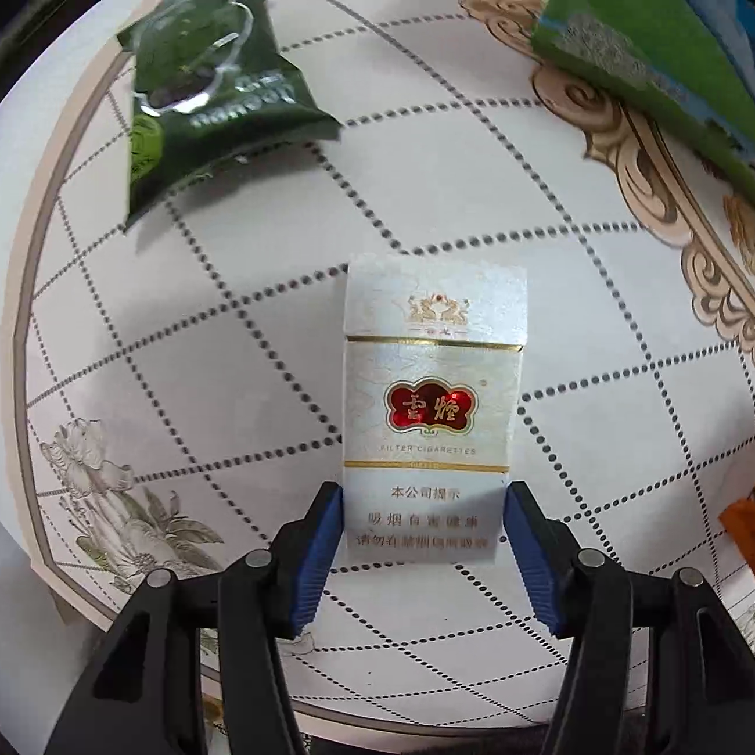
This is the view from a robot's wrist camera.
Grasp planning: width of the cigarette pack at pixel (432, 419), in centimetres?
5

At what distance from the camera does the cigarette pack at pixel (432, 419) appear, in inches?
4

